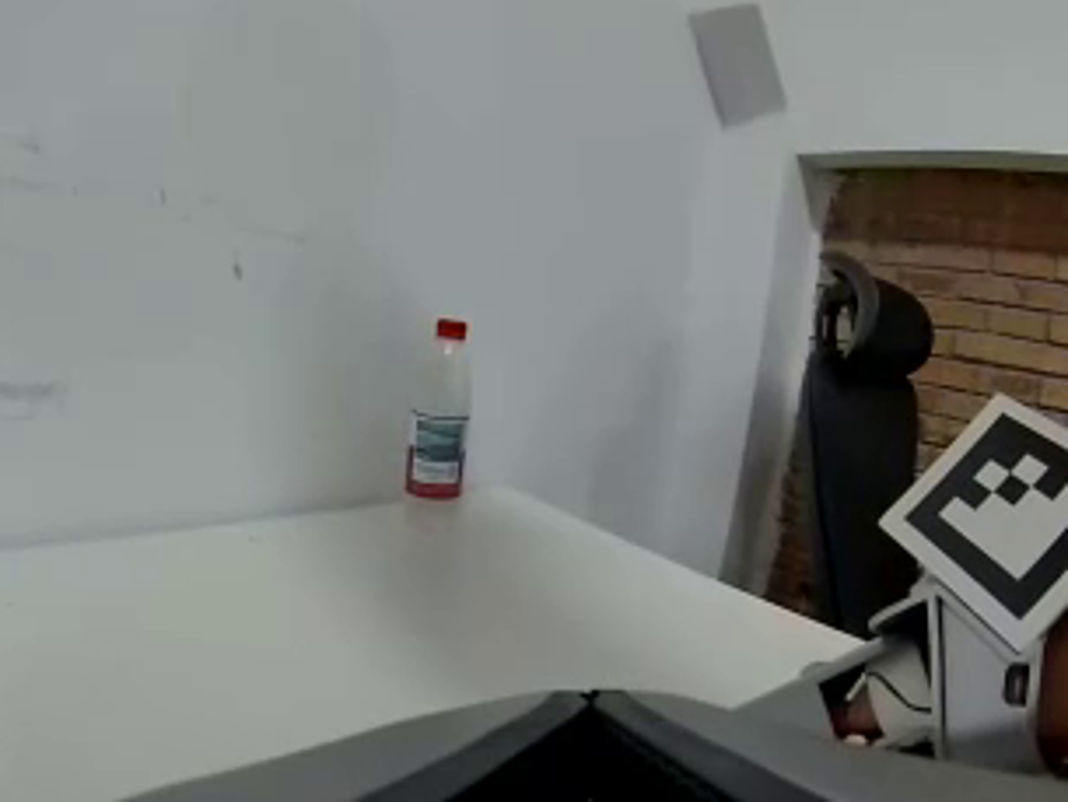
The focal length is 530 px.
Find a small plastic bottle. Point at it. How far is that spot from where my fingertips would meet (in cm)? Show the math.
Where the fingertips would meet: at (624, 659), depth: about 11.0 cm
Small plastic bottle: at (439, 404), depth: about 55.5 cm
Ahead = object depth - fingertip depth = 55.5 - 11.0 = 44.5 cm
Right of the fingertips: about -16.8 cm
Down from the fingertips: about -6.6 cm
Total distance = sqrt(ahead^2 + right^2 + down^2) = sqrt(44.5^2 + (-16.8)^2 + (-6.6)^2) = 48.0 cm
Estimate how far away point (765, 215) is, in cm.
102.6
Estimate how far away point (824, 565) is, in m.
0.612
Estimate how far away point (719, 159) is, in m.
1.076
